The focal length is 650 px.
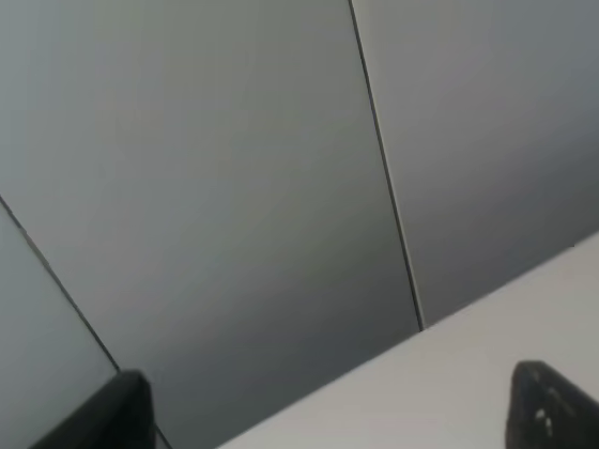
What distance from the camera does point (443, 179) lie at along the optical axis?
862mm

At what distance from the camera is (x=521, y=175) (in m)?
0.917

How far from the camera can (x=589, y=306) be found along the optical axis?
743 mm

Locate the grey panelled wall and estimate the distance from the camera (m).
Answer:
(226,166), 0.716 m

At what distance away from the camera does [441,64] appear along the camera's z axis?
2.504 ft

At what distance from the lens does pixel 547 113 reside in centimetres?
87.4

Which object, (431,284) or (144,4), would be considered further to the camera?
(431,284)

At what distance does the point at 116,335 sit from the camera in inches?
30.16

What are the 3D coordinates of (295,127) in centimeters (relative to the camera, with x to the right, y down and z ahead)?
(-0.4, -10.9, 72.9)

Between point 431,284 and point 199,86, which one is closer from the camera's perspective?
point 199,86

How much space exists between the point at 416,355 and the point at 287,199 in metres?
0.235

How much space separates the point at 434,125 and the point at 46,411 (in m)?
0.580

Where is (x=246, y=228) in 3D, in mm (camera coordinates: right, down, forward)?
(-63, 4, 770)

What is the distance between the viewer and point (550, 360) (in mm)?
700

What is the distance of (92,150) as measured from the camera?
25.35 inches

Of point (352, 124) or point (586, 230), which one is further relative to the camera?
point (586, 230)

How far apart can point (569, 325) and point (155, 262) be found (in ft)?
1.539

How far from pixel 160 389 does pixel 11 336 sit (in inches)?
8.04
